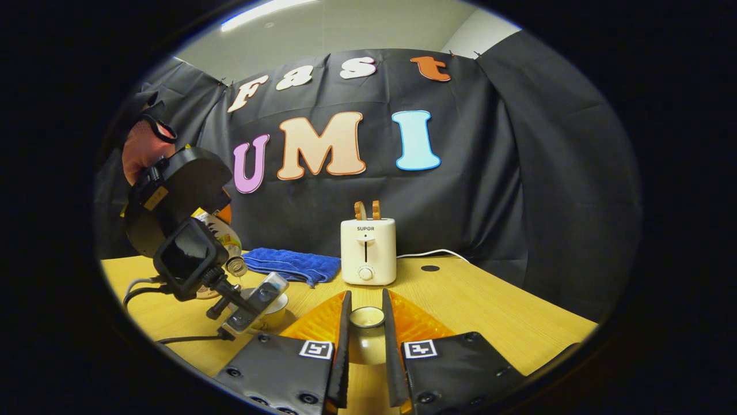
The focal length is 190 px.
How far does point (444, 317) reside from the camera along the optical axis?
0.788 ft

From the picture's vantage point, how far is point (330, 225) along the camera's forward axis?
766 millimetres

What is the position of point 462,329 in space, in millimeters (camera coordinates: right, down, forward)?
(141, 199, 193)

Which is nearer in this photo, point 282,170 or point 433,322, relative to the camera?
point 433,322

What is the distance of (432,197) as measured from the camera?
0.662 meters

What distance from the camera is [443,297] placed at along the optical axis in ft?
1.058

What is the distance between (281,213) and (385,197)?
0.488 meters

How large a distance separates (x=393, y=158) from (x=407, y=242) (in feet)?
1.260

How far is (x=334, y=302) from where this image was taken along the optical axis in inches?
4.59

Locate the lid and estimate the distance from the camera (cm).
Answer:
(367,317), 10.9 cm

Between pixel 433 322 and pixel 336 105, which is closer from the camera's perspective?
pixel 433 322

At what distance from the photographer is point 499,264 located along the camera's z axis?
587mm

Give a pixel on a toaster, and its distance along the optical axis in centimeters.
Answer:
(368, 251), 40.7 centimeters

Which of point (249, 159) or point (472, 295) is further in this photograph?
point (249, 159)

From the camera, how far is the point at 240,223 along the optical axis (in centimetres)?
83.3

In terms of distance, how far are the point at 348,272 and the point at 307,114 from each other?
32.37 inches

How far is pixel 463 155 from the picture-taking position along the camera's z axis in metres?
0.632

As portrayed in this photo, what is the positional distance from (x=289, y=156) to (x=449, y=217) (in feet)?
2.480

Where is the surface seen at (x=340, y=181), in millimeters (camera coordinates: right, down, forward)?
(-114, -143, 747)
